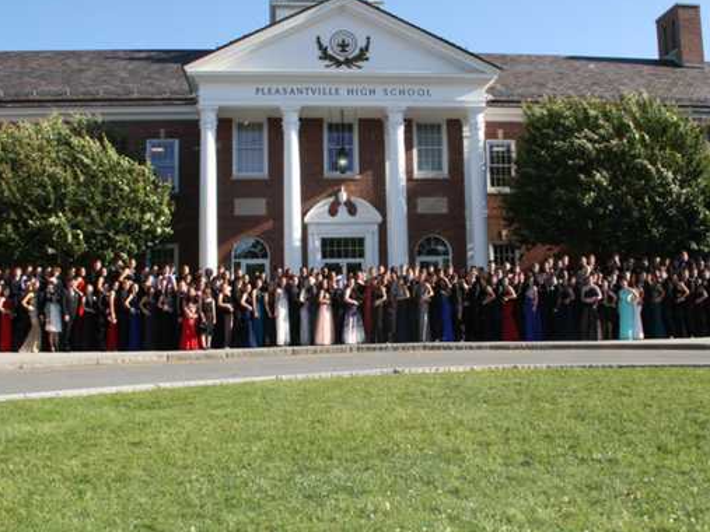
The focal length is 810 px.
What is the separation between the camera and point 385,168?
28031 mm

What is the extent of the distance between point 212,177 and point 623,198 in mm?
12744

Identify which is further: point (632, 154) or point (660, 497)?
point (632, 154)

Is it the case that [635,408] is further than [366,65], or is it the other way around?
[366,65]

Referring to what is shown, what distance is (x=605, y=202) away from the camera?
23.2 m

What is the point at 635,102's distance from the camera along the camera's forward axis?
24.7 meters

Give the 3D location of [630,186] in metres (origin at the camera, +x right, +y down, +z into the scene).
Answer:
(8.02, -2.30, 23.28)

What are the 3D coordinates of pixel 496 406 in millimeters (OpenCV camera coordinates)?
(1522, 1513, 8643)

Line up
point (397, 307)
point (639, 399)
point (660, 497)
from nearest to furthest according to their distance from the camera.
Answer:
point (660, 497)
point (639, 399)
point (397, 307)

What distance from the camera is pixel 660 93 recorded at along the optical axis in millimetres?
30636

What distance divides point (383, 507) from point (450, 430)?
247 cm

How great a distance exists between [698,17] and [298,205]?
813 inches

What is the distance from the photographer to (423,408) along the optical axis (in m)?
8.64

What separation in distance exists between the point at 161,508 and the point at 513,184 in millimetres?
21733

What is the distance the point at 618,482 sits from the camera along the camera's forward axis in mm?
5450

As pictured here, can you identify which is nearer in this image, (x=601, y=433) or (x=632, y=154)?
(x=601, y=433)

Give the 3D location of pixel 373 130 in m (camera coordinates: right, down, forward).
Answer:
(0.65, -4.75, 28.55)

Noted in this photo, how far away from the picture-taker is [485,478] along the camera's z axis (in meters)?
5.66

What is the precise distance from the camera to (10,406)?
957cm

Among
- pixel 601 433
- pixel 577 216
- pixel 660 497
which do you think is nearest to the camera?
pixel 660 497

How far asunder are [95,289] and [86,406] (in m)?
11.0

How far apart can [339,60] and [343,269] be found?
695cm

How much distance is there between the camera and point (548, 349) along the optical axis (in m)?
17.9
